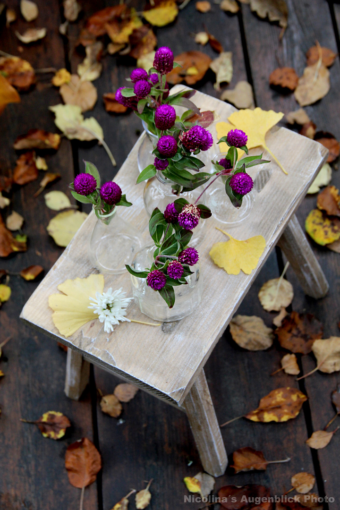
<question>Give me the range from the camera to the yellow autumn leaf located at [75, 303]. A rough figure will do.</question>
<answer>The yellow autumn leaf located at [75, 303] sits about 72 centimeters away.</answer>
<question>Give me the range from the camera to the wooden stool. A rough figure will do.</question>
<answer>The wooden stool sits about 73 centimeters away.</answer>
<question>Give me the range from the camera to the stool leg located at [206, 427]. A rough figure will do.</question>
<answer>The stool leg located at [206, 427] sits about 80 centimeters away.</answer>
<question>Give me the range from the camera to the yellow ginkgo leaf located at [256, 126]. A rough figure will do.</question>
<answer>The yellow ginkgo leaf located at [256, 126] sits about 79 centimeters away.</answer>
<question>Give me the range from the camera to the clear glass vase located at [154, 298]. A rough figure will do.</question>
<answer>The clear glass vase located at [154, 298] sits about 70 centimeters away.</answer>
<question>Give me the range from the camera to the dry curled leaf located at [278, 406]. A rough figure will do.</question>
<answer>The dry curled leaf located at [278, 406] sits about 91 centimeters away.</answer>
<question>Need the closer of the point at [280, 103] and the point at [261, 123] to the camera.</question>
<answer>The point at [261, 123] is closer to the camera.</answer>
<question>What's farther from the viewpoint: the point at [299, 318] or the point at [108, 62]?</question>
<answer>That would be the point at [108, 62].</answer>
